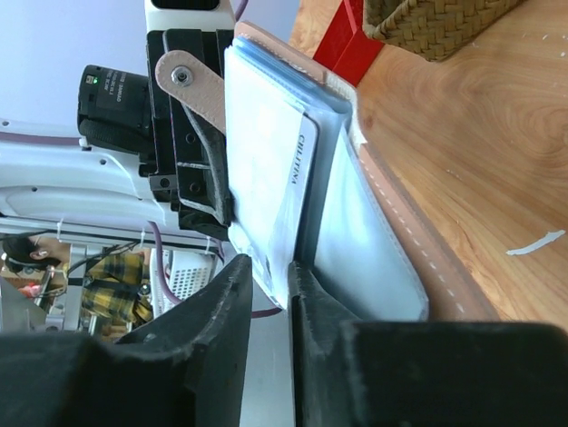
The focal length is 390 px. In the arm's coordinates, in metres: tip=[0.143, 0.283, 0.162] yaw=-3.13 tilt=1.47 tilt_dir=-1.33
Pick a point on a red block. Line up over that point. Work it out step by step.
Red block: pixel (348, 52)
Where the gripper would land: (536, 297)
Error right in the image ≈ -0.091 m
Error up in the image ≈ 0.255 m
Image right, in the arm's axes = (cos(yaw), sin(yaw)) = (cos(-3.13), sin(-3.13)) = (-1.000, -0.012)
Image up, in the arm's axes = (-sin(yaw), cos(yaw)) = (0.012, -1.000)
Move = error right × image right + error up × image up = -0.091 × (-1.000, -0.012) + 0.255 × (0.012, -1.000) = (0.094, -0.254) m
Goal = tip + move = (0.143, 0.283) + (0.094, -0.254) = (0.237, 0.029) m
Distance to move = √(0.094² + (-0.254)²) = 0.271 m
Lined up already (within 0.02 m)? 0.271 ≥ 0.02, so no
